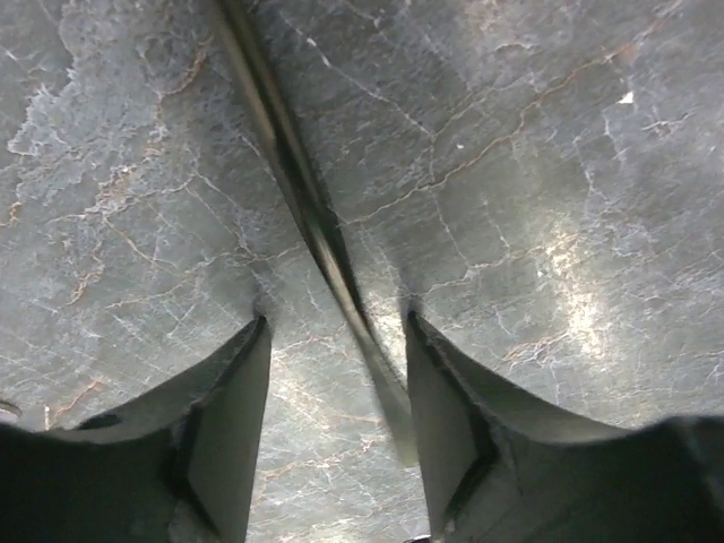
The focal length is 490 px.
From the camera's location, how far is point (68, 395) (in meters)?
0.169

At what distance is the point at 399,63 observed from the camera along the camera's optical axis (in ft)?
0.335

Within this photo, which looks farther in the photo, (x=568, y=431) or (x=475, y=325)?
(x=475, y=325)

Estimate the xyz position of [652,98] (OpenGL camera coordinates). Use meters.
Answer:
(0.063, 0.038, -0.109)

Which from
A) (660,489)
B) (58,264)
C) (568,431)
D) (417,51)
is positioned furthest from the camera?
(58,264)

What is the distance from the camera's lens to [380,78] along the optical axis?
104 mm

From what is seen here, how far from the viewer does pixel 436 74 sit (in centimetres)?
10.4

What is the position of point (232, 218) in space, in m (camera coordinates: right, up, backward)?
(-0.033, 0.014, -0.125)

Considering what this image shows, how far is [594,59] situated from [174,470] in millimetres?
109

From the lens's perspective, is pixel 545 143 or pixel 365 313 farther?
pixel 365 313

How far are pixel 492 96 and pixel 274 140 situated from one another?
4.9 cm

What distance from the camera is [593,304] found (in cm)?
14.9

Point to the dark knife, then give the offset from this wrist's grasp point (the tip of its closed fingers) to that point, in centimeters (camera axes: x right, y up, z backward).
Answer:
(301, 194), offset (-0.7, 3.6, 2.9)

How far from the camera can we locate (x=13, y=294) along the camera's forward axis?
0.138m

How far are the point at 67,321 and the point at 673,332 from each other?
0.622ft

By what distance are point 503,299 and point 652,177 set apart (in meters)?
0.049

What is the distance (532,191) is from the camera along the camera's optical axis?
0.123 metres

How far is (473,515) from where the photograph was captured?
7.6cm
